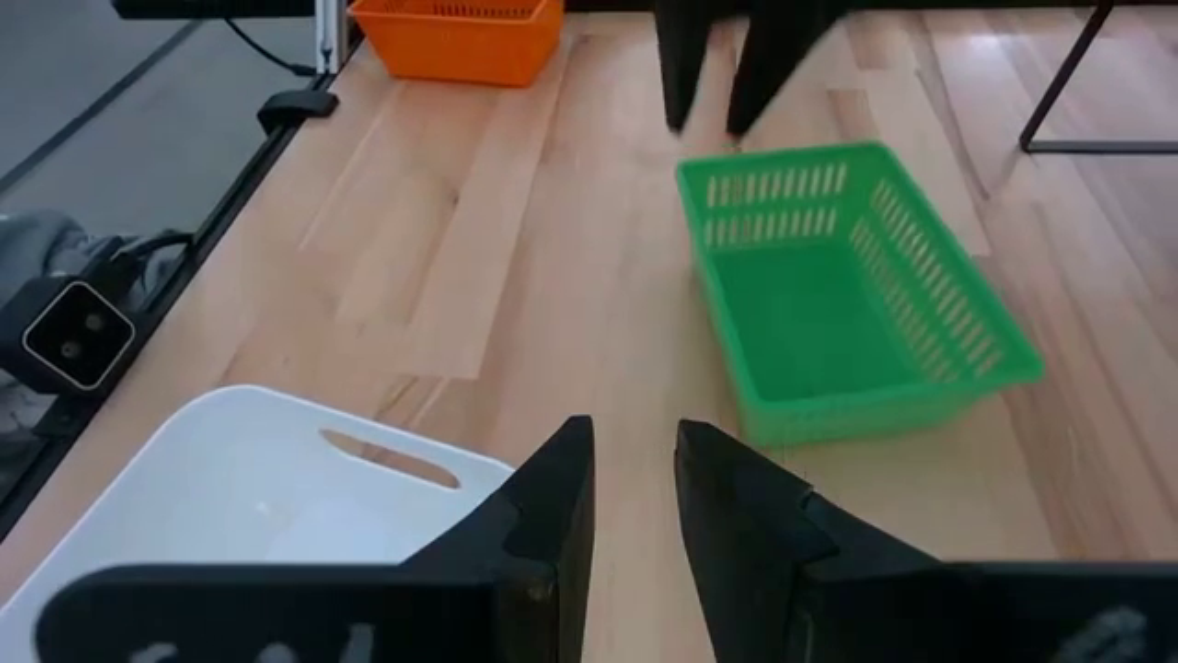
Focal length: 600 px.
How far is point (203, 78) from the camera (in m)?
2.27
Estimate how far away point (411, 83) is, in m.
0.49
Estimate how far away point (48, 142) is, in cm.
203.4
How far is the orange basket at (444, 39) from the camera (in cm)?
47.3
